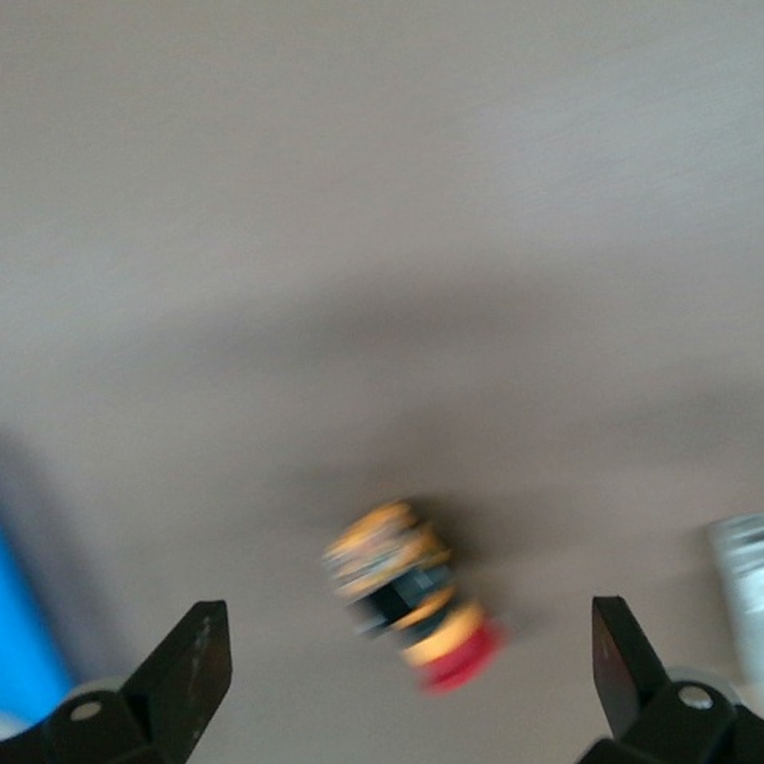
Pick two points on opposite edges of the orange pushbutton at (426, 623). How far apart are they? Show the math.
True span ~ 7.9 cm
Edge pixels: (359, 519), (465, 682)
Span in the image = sqrt((465 - 359)**2 + (682 - 519)**2) = 194 px
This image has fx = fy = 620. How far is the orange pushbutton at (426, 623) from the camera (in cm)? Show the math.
Distance = focal length * true span / span in the image = 620 * 7.9 / 194 = 25.2 cm
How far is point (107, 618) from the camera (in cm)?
31.2
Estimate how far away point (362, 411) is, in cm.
26.5
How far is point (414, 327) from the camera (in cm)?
25.3
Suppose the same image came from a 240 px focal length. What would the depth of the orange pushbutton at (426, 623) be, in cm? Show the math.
Distance = focal length * true span / span in the image = 240 * 7.9 / 194 = 9.8 cm
